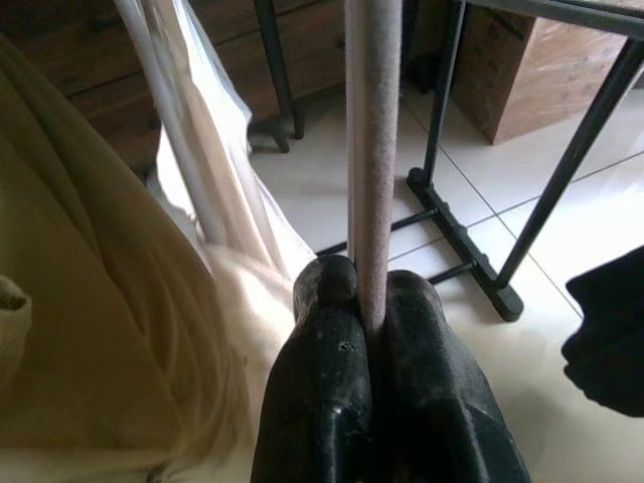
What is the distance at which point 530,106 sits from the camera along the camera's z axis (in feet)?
3.073

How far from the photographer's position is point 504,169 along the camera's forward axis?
3.210ft

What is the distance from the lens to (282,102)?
35.65 inches

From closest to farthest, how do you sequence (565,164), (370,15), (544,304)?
(370,15), (565,164), (544,304)

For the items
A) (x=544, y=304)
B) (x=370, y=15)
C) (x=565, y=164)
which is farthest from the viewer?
(x=544, y=304)

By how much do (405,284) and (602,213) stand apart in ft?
3.270

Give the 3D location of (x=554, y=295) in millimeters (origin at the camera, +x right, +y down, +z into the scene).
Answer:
(453, 107, 808)

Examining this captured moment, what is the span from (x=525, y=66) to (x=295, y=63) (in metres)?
0.478

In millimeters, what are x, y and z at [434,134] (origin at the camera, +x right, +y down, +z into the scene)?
(209, -207, 793)

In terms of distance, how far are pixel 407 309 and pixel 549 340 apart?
0.823 meters

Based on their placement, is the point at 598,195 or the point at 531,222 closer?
the point at 531,222

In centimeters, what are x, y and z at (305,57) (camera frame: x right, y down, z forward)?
(-4.5, -39.6, 88.3)

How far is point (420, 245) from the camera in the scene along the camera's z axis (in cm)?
89.8

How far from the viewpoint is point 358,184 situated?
0.063 meters

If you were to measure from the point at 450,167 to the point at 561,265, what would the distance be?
13.22 inches

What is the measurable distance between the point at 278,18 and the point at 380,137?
84.9cm

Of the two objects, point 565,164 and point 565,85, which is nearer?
point 565,164

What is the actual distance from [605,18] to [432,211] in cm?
62.9

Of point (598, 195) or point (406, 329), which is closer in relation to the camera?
point (406, 329)

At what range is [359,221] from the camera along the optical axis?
0.210 ft

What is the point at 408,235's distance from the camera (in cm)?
91.4

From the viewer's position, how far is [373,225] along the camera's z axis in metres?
0.063

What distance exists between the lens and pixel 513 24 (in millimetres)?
807
